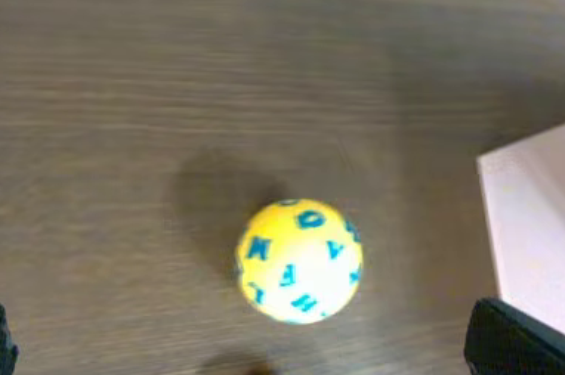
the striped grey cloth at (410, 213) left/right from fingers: Can't see any striped grey cloth.
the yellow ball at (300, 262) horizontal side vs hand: Right.
